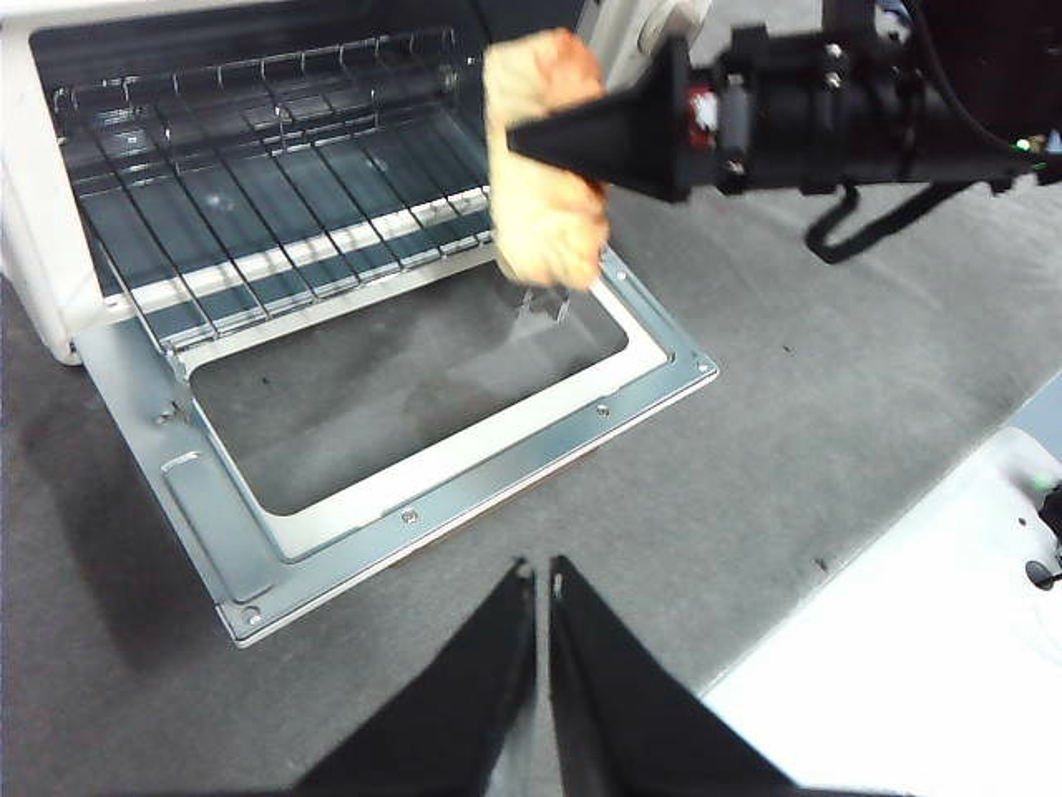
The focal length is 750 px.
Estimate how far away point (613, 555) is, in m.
0.405
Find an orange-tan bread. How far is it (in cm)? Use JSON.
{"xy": [551, 224], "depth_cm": 31.2}
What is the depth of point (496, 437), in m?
0.376
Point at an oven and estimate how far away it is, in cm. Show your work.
Pixel: (282, 281)
Endpoints: (38, 331), (655, 300)
Size in the image = √((655 - 38)² + (331 - 300)²) = 618 px
Real size ≈ 31.8 cm
Depth = focal length × real size / size in the image = 750 × 31.8 / 618 = 38.6 cm
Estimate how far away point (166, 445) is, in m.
0.322
